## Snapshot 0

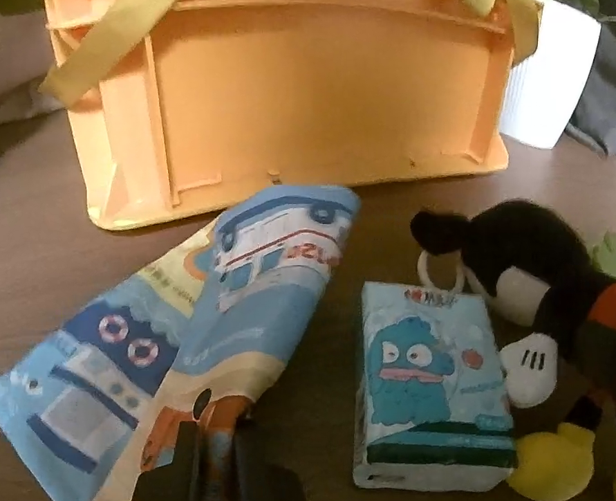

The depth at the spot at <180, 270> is 7.0 inches.
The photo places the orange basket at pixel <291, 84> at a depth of 7.9 inches.
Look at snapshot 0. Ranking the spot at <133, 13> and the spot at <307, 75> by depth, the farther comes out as the spot at <307, 75>.
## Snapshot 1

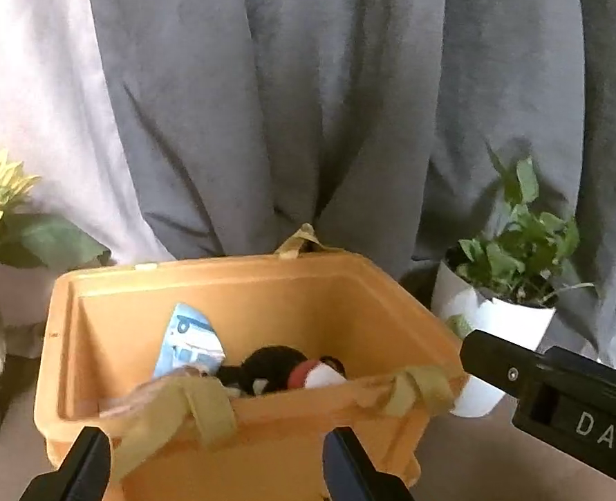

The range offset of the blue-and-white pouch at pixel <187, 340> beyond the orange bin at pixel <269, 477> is 3.6 inches.
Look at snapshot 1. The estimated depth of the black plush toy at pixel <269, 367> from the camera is 13.7 inches.
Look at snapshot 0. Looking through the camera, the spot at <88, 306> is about 6.2 inches away.
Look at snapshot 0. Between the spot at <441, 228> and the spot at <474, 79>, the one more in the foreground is the spot at <441, 228>.
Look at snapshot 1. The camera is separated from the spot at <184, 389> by 7.8 inches.
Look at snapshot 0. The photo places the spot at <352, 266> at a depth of 7.9 inches.
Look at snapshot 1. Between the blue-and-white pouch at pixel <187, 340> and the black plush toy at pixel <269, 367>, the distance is 3.0 inches.
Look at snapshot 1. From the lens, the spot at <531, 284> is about 16.4 inches away.
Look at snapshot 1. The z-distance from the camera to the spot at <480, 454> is 15.2 inches.
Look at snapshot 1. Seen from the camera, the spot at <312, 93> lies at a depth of 15.9 inches.
